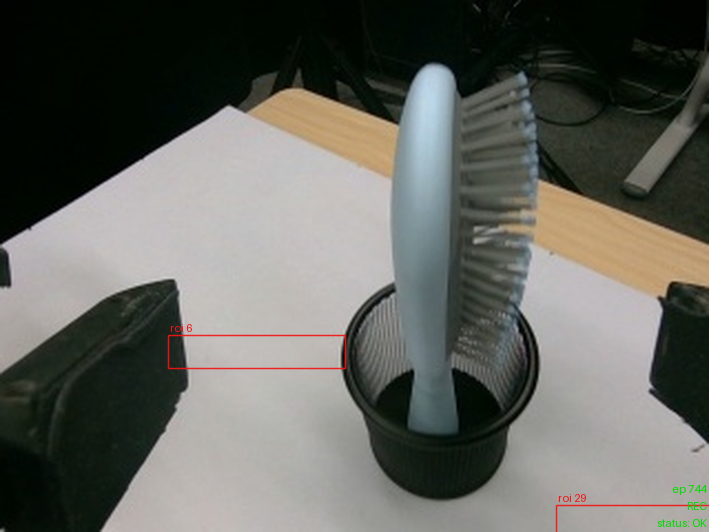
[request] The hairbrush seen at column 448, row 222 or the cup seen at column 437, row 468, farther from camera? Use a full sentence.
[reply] For the hairbrush seen at column 448, row 222 versus the cup seen at column 437, row 468, the deeper object is the cup.
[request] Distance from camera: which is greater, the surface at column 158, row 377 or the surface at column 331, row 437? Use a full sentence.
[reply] Comparing how far the surface at column 158, row 377 and the surface at column 331, row 437 are from the camera, the farther is the surface at column 331, row 437.
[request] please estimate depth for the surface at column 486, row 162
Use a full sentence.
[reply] In camera coordinates, the surface at column 486, row 162 has a depth of 137mm.
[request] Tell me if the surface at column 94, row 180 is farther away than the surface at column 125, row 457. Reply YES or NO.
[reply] YES
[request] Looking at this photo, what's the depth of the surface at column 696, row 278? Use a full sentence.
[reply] The photo places the surface at column 696, row 278 at a depth of 369mm.
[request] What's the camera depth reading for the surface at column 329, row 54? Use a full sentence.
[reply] The range from the camera to the surface at column 329, row 54 is 1471mm.
